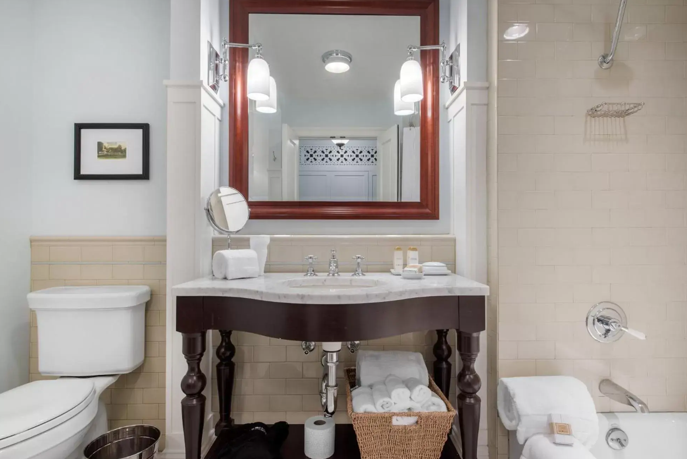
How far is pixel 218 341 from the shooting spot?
1759 millimetres

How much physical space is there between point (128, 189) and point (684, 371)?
8.82 ft

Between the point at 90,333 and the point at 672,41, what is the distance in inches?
110

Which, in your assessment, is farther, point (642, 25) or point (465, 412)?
point (642, 25)

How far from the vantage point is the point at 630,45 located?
1.54 meters

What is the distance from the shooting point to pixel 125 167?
1849 mm

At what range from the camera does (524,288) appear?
1.53 metres

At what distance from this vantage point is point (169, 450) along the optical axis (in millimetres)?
1605

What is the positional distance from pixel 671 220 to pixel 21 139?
298 centimetres

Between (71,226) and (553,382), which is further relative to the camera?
(71,226)

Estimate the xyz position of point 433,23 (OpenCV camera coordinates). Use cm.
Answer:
(46, -106, 185)

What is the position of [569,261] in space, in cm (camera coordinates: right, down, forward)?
(96, 13, 153)

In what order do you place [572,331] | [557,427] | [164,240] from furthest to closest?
[164,240]
[572,331]
[557,427]

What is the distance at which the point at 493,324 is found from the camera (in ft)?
5.13

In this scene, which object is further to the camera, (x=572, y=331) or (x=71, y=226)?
(x=71, y=226)

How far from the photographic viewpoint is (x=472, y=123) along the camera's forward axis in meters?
1.63

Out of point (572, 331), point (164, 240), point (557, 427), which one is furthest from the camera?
point (164, 240)

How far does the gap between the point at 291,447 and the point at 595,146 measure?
1833mm

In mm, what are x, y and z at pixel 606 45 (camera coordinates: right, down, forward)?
(1127, -787, 1535)

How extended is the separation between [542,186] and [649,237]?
0.51m

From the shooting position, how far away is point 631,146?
1.53 m

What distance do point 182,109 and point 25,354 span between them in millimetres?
1417

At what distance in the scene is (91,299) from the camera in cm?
155
